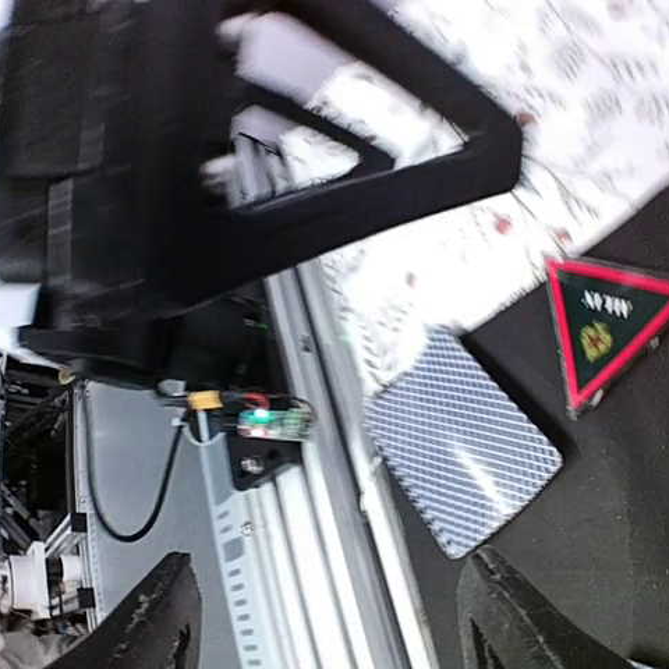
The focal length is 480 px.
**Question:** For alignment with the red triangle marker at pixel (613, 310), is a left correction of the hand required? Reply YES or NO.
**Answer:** NO

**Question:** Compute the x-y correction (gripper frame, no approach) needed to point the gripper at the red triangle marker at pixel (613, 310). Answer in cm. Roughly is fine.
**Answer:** Go 10 cm to the right and 3 cm up.

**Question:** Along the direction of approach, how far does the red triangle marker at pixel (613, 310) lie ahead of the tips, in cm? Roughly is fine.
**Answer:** Around 8 cm to go.

